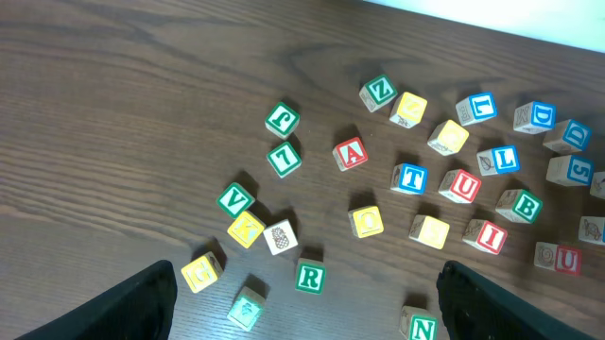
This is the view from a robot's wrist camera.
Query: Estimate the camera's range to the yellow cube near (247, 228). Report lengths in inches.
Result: The photo places the yellow cube near (247, 228) at a depth of 13.3 inches.
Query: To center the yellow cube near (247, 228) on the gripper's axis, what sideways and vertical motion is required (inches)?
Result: In the tool frame, pointing the fingers straight at the yellow cube near (247, 228) calls for a shift of 2.5 inches to the left and 5.2 inches down.
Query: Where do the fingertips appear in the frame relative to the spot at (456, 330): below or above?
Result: In the frame, the fingertips are above the spot at (456, 330).
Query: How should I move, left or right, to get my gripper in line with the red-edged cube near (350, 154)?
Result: In this image, the red-edged cube near (350, 154) sits on the gripper's right.
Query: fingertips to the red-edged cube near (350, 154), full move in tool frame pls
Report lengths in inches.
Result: Measured from the fingertips in the gripper's frame, the red-edged cube near (350, 154) lies 2.1 inches to the right, 2.6 inches down and 10.0 inches forward.
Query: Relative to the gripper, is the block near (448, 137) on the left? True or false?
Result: False
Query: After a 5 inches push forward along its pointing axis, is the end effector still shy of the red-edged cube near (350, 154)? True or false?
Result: True
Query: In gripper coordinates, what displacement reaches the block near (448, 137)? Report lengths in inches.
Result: In the end effector's own frame, reaching the block near (448, 137) takes a move of 6.7 inches to the right, 2.0 inches down and 10.7 inches forward.
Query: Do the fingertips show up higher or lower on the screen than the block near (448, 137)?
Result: In the photo, the fingertips appear lower than the block near (448, 137).
